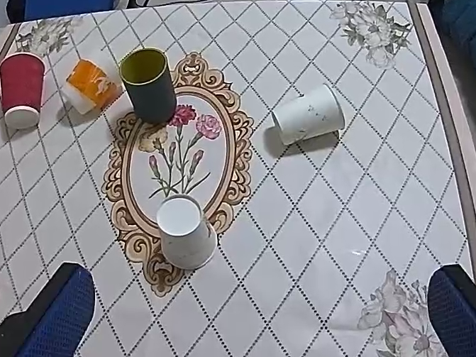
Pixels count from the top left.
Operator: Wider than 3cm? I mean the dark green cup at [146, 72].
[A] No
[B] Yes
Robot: [B]
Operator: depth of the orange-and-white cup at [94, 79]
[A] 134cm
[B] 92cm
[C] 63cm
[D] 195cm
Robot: [C]
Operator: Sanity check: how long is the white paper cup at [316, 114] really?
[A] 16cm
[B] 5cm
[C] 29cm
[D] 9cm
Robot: [D]
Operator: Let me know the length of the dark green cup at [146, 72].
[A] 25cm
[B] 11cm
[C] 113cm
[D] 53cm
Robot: [B]
